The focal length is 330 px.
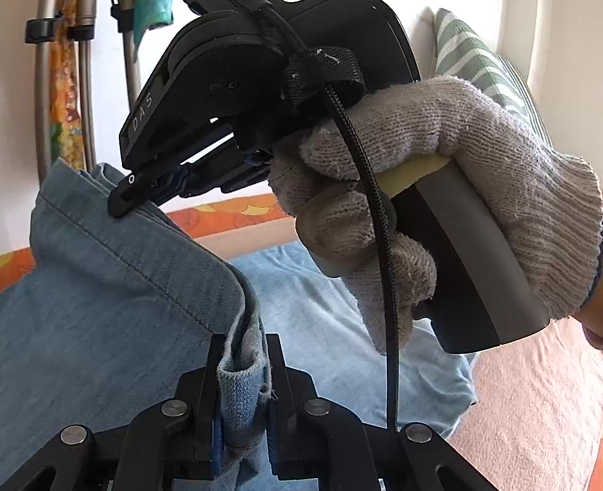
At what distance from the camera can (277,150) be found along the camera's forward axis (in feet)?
0.401

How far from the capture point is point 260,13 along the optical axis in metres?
0.093

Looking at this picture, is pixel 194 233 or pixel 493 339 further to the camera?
pixel 194 233

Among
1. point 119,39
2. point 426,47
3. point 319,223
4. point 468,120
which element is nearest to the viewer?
point 468,120

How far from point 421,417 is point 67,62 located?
424mm

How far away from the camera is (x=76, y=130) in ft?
0.846

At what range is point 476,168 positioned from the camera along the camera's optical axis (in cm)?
9.8

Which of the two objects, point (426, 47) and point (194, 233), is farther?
point (426, 47)

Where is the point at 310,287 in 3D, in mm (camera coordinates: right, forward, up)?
(9, 327, -41)

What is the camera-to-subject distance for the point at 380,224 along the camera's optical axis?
0.318 feet

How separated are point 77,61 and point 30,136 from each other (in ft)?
0.325

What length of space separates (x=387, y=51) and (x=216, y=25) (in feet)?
0.185

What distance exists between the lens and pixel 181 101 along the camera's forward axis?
0.102 metres

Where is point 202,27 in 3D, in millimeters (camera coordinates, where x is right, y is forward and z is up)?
(-29, 89, 73)

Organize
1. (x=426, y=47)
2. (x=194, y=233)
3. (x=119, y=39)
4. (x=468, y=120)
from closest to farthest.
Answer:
(x=468, y=120) < (x=119, y=39) < (x=194, y=233) < (x=426, y=47)

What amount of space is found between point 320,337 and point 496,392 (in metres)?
0.185

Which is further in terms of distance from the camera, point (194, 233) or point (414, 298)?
point (194, 233)

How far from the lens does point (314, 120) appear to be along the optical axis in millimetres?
110

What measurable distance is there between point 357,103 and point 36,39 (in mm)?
245

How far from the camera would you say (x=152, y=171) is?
0.491 ft

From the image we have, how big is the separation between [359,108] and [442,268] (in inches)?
2.28

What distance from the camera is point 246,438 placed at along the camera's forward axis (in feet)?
0.291

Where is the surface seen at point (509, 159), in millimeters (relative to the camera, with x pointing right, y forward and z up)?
(69, 89, 28)
